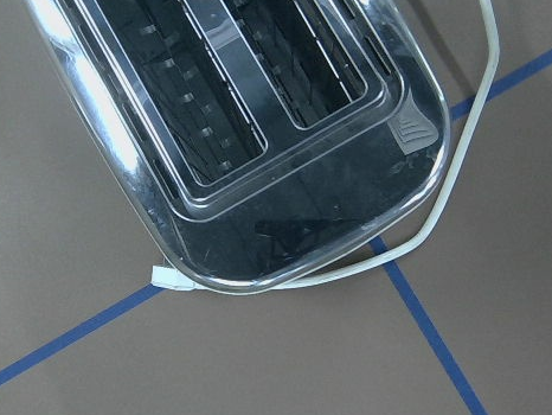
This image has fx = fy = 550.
### how about pixel (101, 387), is it farther than 6.9 in from the camera
Answer yes or no.
Yes.

### Judging from the image, how far is pixel (24, 151) from pixel (347, 16)?
12.4 in.

### What distance is pixel (203, 397) from the camera at?
16.8 in.

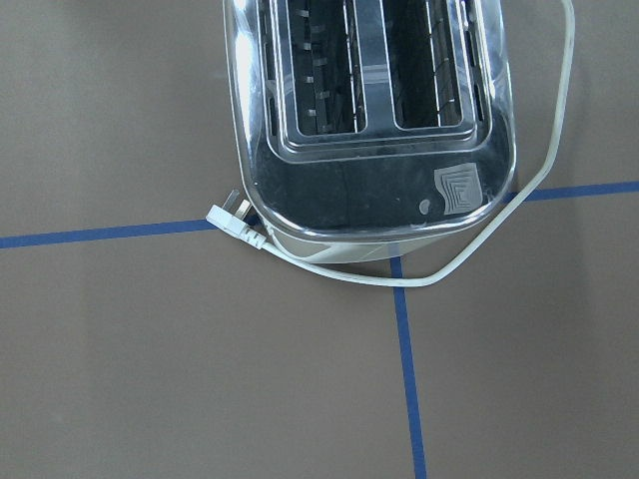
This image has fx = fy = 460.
### how about pixel (83, 100), is it farther than 8 in from the camera
Answer yes or no.
Yes.

### Judging from the image, how far is pixel (83, 100) from the chrome toaster @ (368, 110)?
12.6 in.

### What distance is pixel (454, 69) from the camera at?
10.3 in.

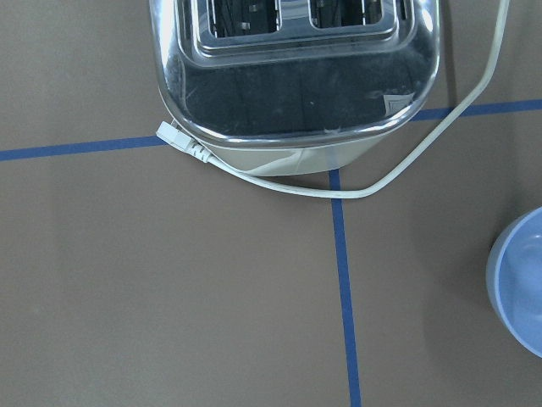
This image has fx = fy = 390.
### how about the toaster @ (297, 93), is it farther than 18 in from the camera
Answer yes or no.
No.

### Judging from the image, how far is the small sticker @ (396, 102) from the toaster @ (297, 93)?
2.0 in.

### What distance is the small sticker @ (396, 102) from the camera at?
8.0 in.

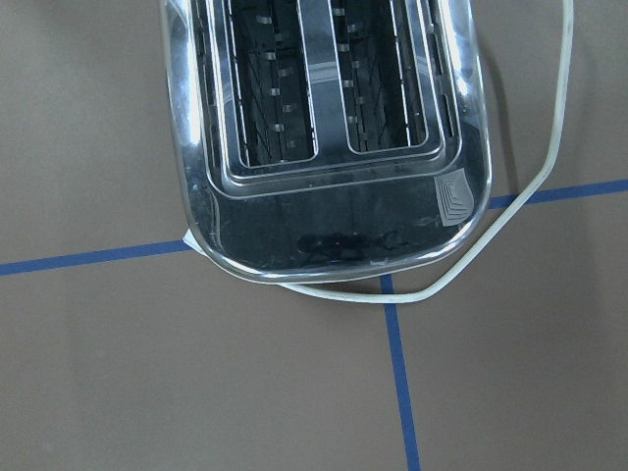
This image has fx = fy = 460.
### how about the chrome toaster @ (324, 129), is it farther than 4 in from the camera
Answer yes or no.
Yes.

### Judging from the image, how far is the chrome toaster @ (324, 129) from pixel (540, 343)?
11.2 in.

### What distance is pixel (404, 153) from the camera at?
8.6 in.

